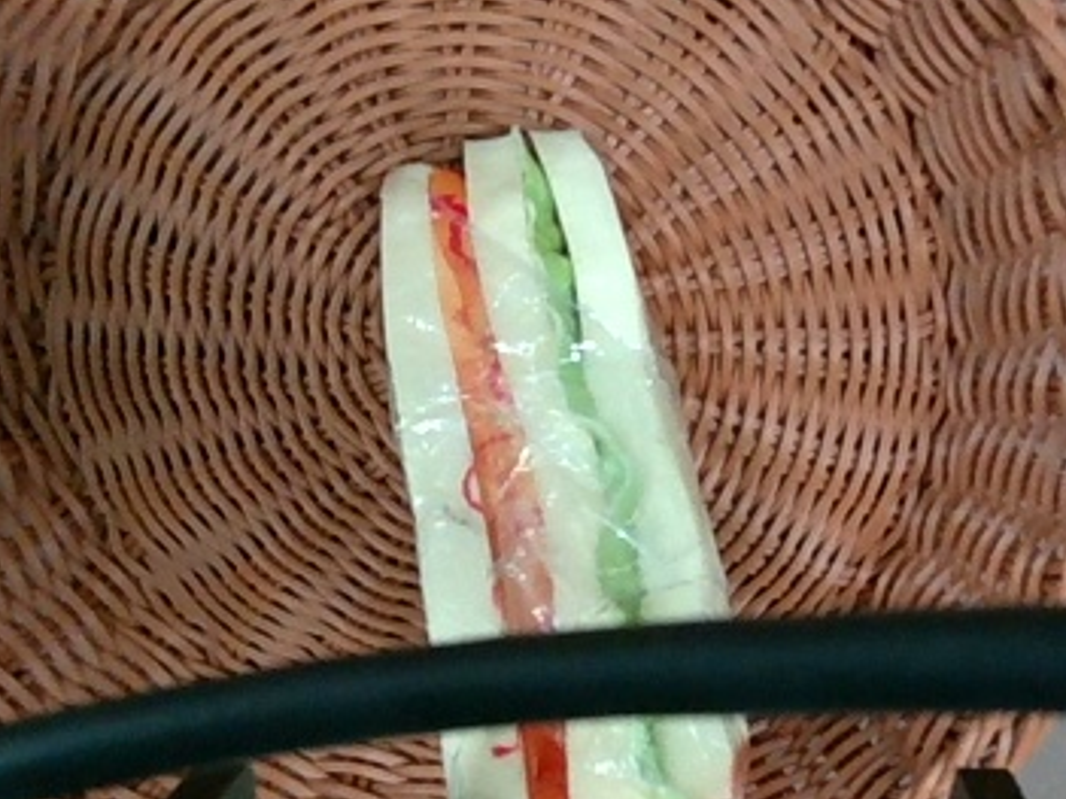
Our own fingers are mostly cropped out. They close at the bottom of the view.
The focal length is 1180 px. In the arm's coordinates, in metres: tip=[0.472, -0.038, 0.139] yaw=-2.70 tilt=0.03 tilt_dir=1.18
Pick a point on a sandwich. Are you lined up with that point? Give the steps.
Sandwich: at (551, 545)
Spot straight below the gripper: (622, 731)
Gap right in the image ≈ -0.013 m
Gap up in the image ≈ 0.022 m
Image right, in the arm's axes = (cos(yaw), sin(yaw)) = (cos(-2.70), sin(-2.70)) = (-0.904, -0.427)
Image up, in the arm's axes = (-sin(yaw), cos(yaw)) = (0.427, -0.904)
Move = gap right · image right + gap up · image up = -0.013 · (-0.904, -0.427) + 0.022 · (0.427, -0.904) = (0.021, -0.014) m
New position = tip + move = (0.472, -0.038) + (0.021, -0.014) = (0.493, -0.052) m
Distance to move = √(0.021² + (-0.014)²) = 0.025 m
Lined up (within 0.02 m)? 0.025 ≥ 0.02, so no
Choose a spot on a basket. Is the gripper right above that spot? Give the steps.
Basket: at (89, 120)
Spot straight below the gripper: (622, 731)
Gap right in the image ≈ -0.129 m
Gap up in the image ≈ 0.097 m
Image right, in the arm's axes = (cos(yaw), sin(yaw)) = (cos(-2.70), sin(-2.70)) = (-0.904, -0.427)
Image up, in the arm's axes = (-sin(yaw), cos(yaw)) = (0.427, -0.904)
Move = gap right · image right + gap up · image up = -0.129 · (-0.904, -0.427) + 0.097 · (0.427, -0.904) = (0.158, -0.033) m
New position = tip + move = (0.472, -0.038) + (0.158, -0.033) = (0.630, -0.071) m
Distance to move = √(0.158² + (-0.033)²) = 0.161 m
Lined up (within 0.02 m)? 0.161 ≥ 0.02, so no
